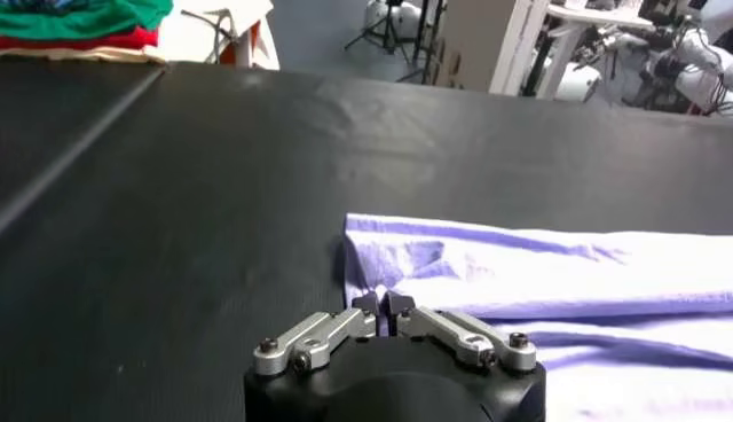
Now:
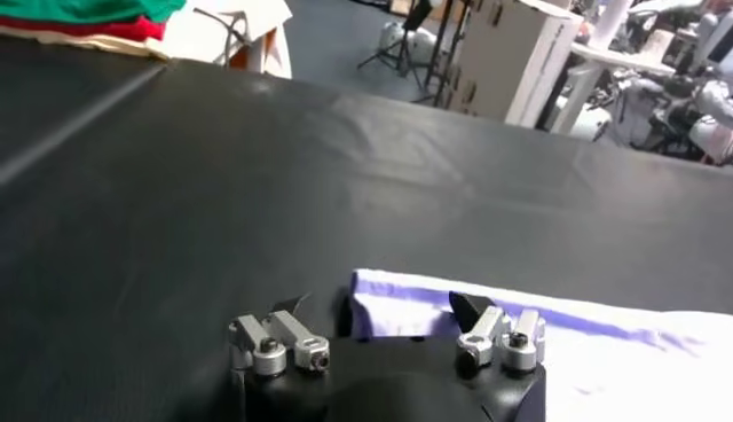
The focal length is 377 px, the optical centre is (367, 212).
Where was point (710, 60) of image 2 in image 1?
[691, 7]
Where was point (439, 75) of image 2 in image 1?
[425, 48]
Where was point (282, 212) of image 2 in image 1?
[280, 185]
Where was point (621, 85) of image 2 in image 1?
[606, 42]
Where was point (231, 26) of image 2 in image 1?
[218, 25]
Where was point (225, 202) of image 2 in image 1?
[231, 181]
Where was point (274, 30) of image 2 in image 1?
[258, 23]
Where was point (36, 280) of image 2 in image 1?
[95, 250]
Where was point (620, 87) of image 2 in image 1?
[605, 44]
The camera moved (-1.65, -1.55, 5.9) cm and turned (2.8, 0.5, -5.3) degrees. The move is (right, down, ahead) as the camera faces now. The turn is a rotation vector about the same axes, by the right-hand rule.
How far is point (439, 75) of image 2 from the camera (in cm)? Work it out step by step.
Match in image 1: (425, 48)
Lens distortion: small
Without the rotation = (425, 48) rotated by (-2.8, -0.5, 5.3) degrees = (434, 75)
Parallax in x = 434 - 439 = -5 px, too small to triangulate
Estimated depth ~ 329.9 cm
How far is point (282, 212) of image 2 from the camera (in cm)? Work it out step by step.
Match in image 1: (280, 185)
Lens distortion: small
Without the rotation = (280, 185) rotated by (-2.8, -0.5, 5.3) degrees = (279, 195)
Parallax in y = 195 - 212 = -17 px
Pixels from centre = 195 - 212 = -17 px
Depth = (focal length * move down - pixels from centre * move ahead) / parallax = (377 * (-1.55) - (-17) * 5.9) / (-17) = (-584.35 - (-100.3)) / (-17) = -484.05 / (-17) = 28.5 cm
